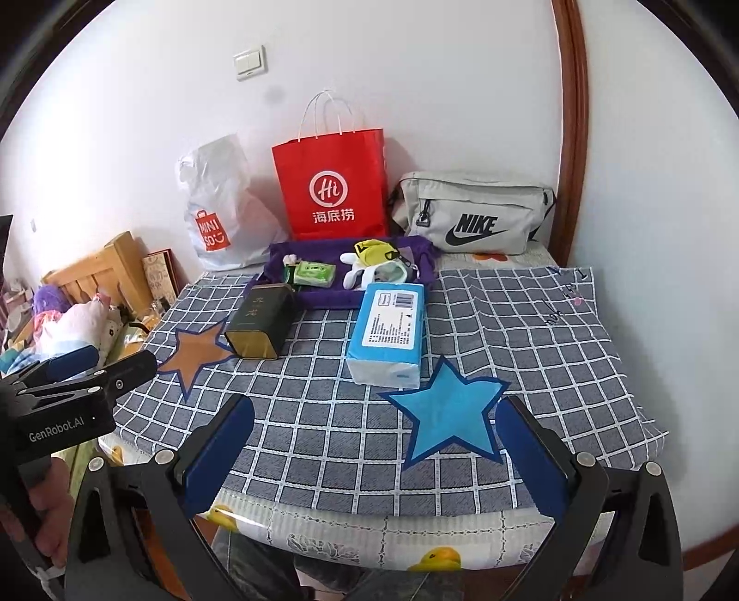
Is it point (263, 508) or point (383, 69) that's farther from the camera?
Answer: point (383, 69)
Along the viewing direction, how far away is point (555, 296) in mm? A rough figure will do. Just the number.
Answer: 478
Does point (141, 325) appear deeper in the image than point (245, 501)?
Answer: Yes
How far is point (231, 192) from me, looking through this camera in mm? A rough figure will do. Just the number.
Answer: 509
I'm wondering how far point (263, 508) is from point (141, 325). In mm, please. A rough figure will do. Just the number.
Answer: 581
